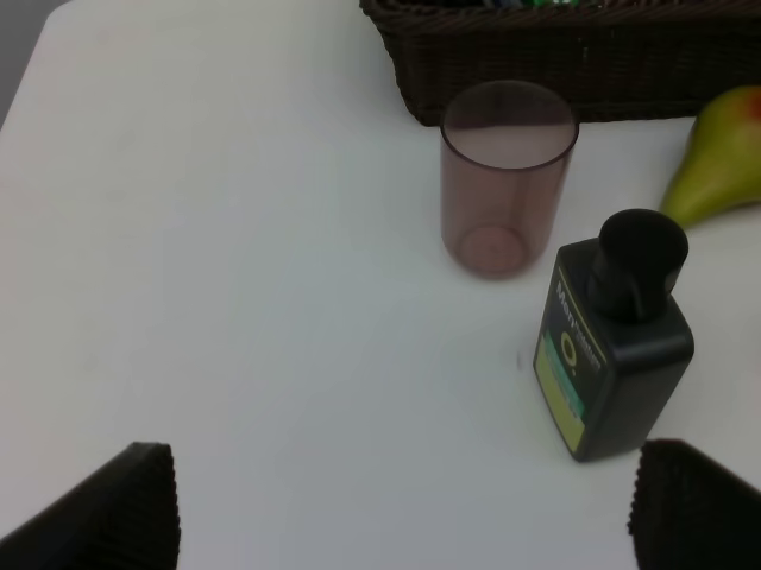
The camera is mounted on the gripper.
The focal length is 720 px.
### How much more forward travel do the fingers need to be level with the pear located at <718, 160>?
29.2 centimeters

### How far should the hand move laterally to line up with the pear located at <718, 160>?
18.0 centimeters right

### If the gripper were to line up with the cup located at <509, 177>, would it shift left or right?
right

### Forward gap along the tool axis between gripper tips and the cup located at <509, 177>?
22.8 centimeters

